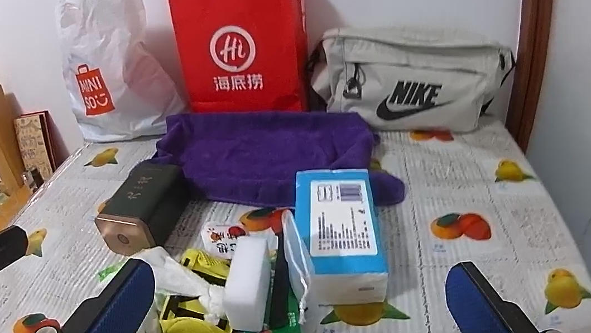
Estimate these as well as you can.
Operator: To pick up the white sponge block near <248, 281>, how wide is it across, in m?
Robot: 0.038
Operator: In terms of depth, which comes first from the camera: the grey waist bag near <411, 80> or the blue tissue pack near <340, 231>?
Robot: blue tissue pack
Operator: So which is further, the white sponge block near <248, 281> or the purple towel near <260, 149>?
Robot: purple towel
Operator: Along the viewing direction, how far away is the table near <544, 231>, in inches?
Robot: 14.8
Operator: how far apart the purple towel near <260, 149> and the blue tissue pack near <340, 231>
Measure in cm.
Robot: 28.1
